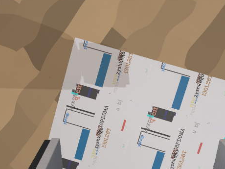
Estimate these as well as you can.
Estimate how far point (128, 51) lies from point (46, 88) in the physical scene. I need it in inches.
approx. 5.0 in

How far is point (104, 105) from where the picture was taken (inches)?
approx. 10.6 in

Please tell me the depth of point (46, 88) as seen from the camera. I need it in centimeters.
approx. 27.3 cm

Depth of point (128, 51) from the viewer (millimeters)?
approx. 264 mm

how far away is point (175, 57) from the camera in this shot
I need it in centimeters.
approx. 26.1 cm

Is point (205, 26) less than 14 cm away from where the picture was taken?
no

